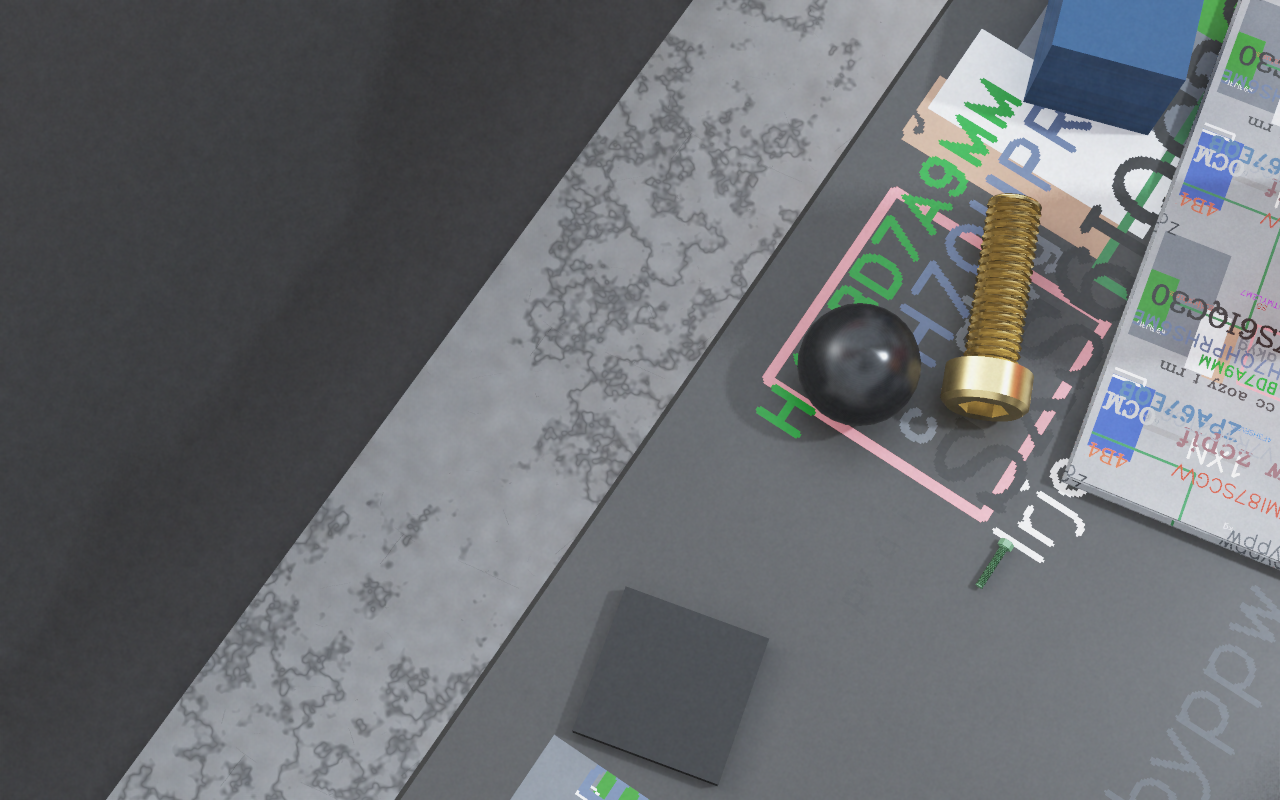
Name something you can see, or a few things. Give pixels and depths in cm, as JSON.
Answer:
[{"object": "tile", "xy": [671, 686], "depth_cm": 64.5}]

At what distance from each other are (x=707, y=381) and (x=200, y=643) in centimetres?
80.4

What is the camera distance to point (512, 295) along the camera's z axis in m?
1.512

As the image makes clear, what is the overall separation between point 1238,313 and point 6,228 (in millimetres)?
483

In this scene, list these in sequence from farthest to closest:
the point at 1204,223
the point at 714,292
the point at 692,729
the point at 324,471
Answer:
the point at 714,292 → the point at 324,471 → the point at 1204,223 → the point at 692,729

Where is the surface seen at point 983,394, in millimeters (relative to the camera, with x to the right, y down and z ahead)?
(118, -2, 652)

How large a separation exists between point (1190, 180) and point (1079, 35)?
72 mm

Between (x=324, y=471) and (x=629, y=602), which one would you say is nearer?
(x=629, y=602)

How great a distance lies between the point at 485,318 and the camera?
4.942 ft

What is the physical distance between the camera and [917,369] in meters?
0.652

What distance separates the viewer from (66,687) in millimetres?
1174

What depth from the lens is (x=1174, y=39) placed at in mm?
668

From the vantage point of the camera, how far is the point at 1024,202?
678mm

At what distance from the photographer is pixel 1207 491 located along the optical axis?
664 mm

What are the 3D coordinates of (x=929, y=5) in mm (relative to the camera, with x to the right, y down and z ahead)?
(242, -329, 1587)

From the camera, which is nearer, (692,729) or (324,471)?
(692,729)

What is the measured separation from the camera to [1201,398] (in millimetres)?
673

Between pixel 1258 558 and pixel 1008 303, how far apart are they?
12.5cm
